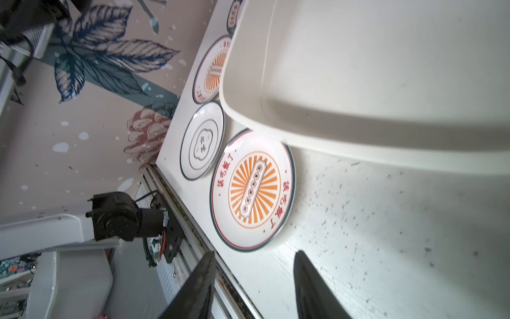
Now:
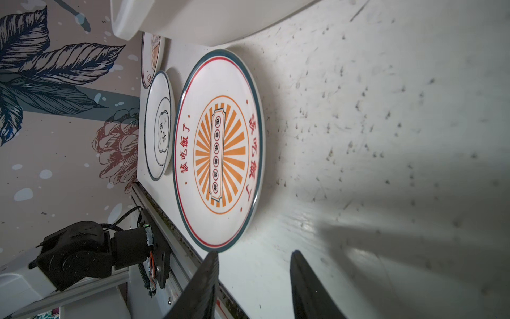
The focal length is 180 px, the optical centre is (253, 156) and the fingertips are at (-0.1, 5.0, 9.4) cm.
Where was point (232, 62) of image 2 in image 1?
[283, 145]
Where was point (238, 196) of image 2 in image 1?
[263, 222]
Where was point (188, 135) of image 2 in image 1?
[230, 162]
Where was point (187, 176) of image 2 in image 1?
[222, 190]
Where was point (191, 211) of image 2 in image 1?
[220, 216]
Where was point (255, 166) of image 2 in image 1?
[281, 211]
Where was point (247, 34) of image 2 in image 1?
[297, 132]
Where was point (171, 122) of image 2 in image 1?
[220, 148]
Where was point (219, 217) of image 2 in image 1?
[243, 229]
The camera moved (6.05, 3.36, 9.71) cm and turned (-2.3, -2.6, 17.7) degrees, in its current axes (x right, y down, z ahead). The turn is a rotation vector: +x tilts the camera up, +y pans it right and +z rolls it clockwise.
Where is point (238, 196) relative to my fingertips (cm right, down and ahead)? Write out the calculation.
In image 1: (263, 222)
Lens distortion: small
Corrected for the turn = (263, 222) rotated by (2.3, 2.6, -17.7) degrees = (289, 207)
Parallax in x = 289 - 238 = 51 px
Pixels from centre = 289 - 253 = 36 px
Depth = (focal length · move right - pixels from centre · move ahead) / parallax = (180 · 6.05 - 36 · 9.71) / 51 = (1089 - 349.56) / 51 = 739.44 / 51 = 14.5 cm
Right of the camera ≈ -1.2 cm
Down from the camera ≈ 3.0 cm
Offset = (right, down, depth) - fingertips = (-1.2, 3.0, 14.5) - (-0.1, 5.0, 9.4) = (-1.1, -2.0, 5.1) cm
Between the fingers? no
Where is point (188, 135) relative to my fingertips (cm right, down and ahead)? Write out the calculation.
In image 1: (230, 162)
Lens distortion: small
Corrected for the turn = (230, 162) rotated by (2.3, 2.6, -17.7) degrees = (240, 160)
Parallax in x = 240 - 188 = 52 px
Pixels from centre = 240 - 253 = -13 px
Depth = (focal length · move right - pixels from centre · move ahead) / parallax = (180 · 6.05 - (-13) · 9.71) / 52 = (1089 - (-126.23)) / 52 = 1215.23 / 52 = 23.4 cm
Right of the camera ≈ -8.6 cm
Down from the camera ≈ -2.6 cm
Offset = (right, down, depth) - fingertips = (-8.6, -2.6, 23.4) - (-0.1, 5.0, 9.4) = (-8.5, -7.6, 14.0) cm
Between the fingers? no
